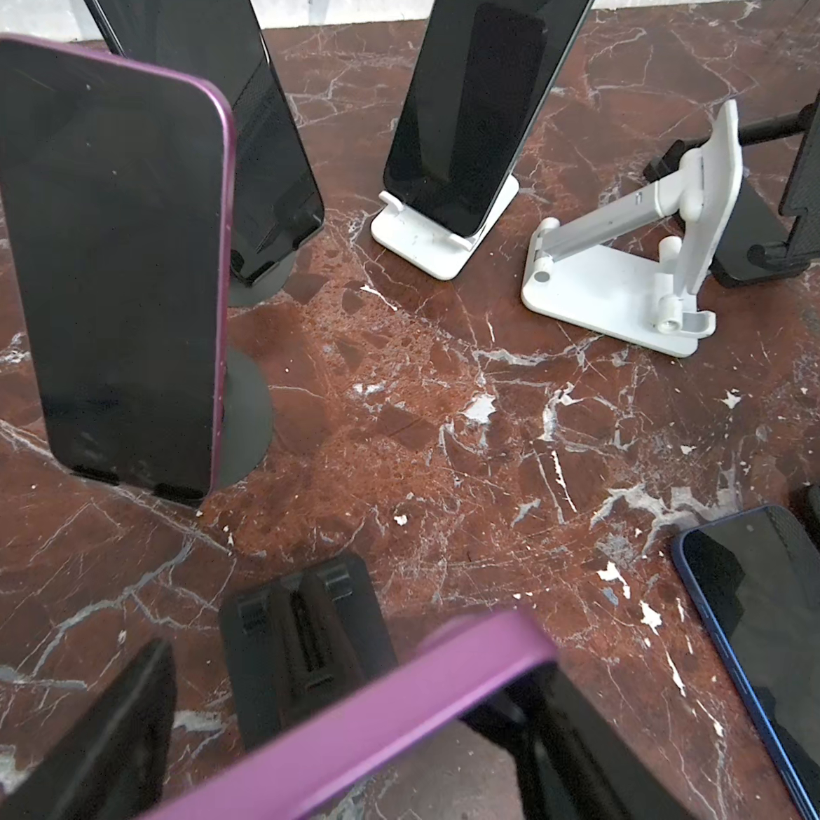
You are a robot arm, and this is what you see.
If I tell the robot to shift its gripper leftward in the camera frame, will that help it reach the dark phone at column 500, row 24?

No.

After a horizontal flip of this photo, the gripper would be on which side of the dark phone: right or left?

Right.

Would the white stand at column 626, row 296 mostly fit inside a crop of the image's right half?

Yes.

